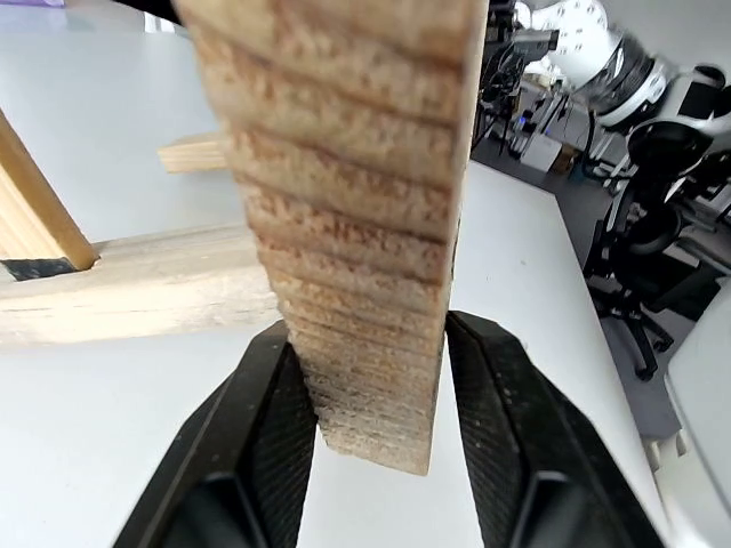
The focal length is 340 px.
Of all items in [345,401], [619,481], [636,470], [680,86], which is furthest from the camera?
[680,86]

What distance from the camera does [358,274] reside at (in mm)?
60

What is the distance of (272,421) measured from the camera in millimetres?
61

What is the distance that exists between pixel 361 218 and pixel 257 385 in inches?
1.39

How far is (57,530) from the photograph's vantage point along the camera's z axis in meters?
0.115

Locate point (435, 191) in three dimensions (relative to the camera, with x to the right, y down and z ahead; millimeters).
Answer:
(9, -16, 52)

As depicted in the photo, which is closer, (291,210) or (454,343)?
(291,210)

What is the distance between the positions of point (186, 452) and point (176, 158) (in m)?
0.307

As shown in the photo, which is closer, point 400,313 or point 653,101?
point 400,313

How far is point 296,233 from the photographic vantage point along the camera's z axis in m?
0.058

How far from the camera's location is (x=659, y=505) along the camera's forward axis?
0.660 ft

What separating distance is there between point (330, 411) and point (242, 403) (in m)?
0.030

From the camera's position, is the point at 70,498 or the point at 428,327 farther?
the point at 70,498

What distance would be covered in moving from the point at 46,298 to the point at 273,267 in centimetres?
12.1

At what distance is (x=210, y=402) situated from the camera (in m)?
0.062

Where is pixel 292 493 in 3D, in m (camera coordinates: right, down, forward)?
(-0.017, 0.039, 0.069)

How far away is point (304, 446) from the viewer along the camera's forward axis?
77 millimetres

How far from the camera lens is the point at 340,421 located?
0.293 feet

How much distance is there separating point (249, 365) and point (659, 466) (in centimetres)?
29.2

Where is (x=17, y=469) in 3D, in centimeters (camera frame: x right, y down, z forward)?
(-13.2, 6.3, 12.3)

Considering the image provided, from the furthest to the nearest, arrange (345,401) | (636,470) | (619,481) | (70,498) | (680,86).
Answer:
1. (680,86)
2. (636,470)
3. (70,498)
4. (345,401)
5. (619,481)

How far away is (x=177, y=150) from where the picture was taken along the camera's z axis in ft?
0.951
